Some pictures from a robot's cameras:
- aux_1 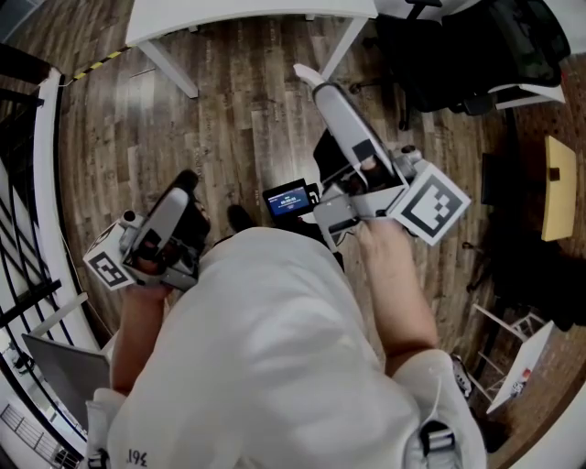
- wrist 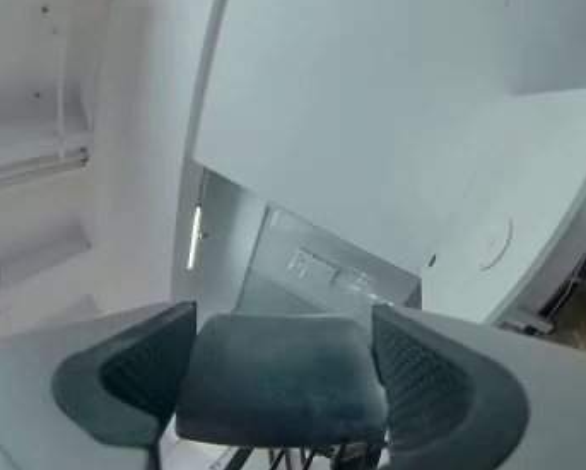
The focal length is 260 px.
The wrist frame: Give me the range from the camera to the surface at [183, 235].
2.03 meters
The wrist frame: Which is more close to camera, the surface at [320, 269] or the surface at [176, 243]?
the surface at [176, 243]
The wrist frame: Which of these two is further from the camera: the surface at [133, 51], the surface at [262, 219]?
the surface at [262, 219]
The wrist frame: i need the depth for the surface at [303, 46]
0.99 meters
